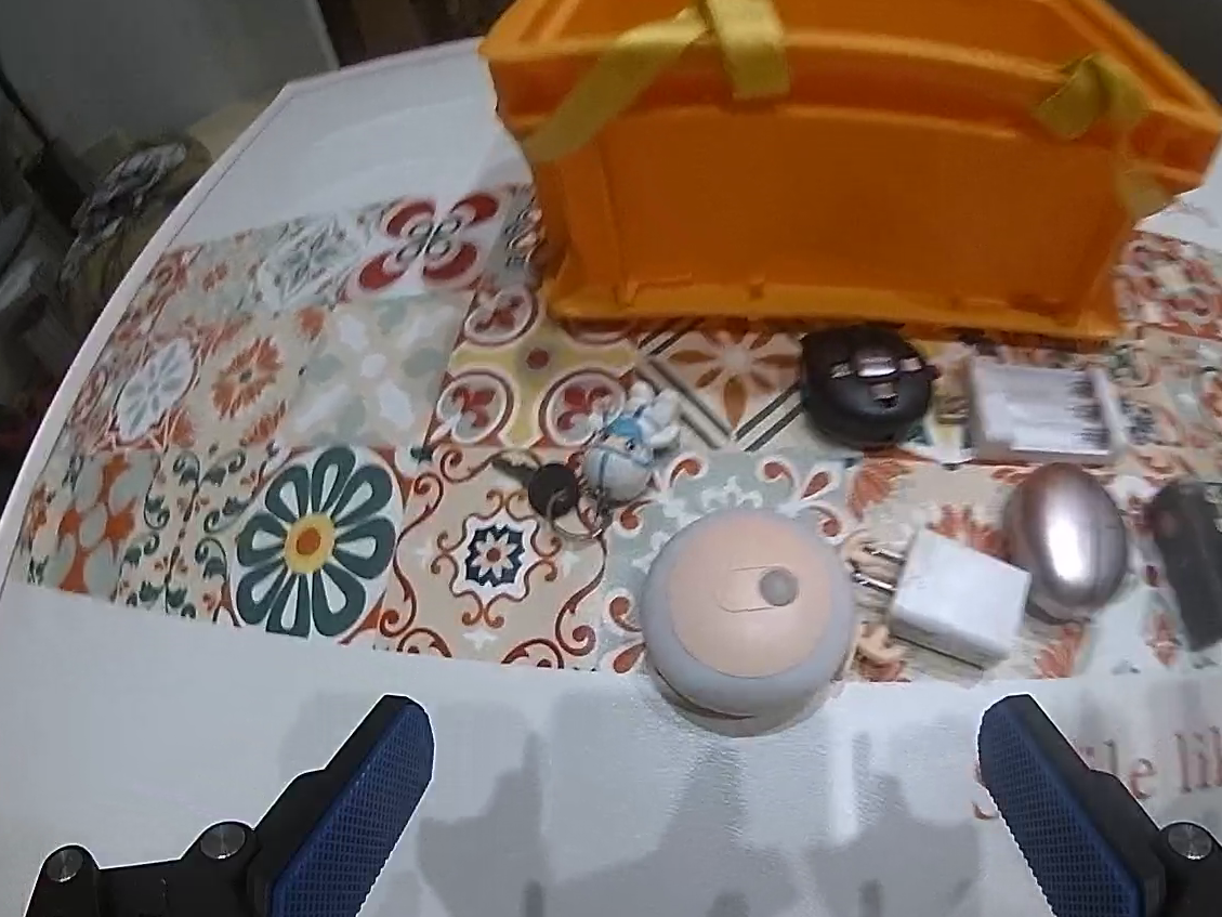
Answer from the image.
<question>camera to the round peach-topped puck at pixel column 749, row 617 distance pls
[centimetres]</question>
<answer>20.5 cm</answer>
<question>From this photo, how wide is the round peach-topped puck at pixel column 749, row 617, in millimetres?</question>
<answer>70 mm</answer>
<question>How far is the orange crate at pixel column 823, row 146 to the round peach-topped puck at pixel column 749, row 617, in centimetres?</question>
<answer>17.0 cm</answer>
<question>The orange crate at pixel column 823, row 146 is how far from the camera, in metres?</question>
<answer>0.216 m</answer>
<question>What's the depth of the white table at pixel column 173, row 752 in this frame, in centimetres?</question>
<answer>21.1 cm</answer>
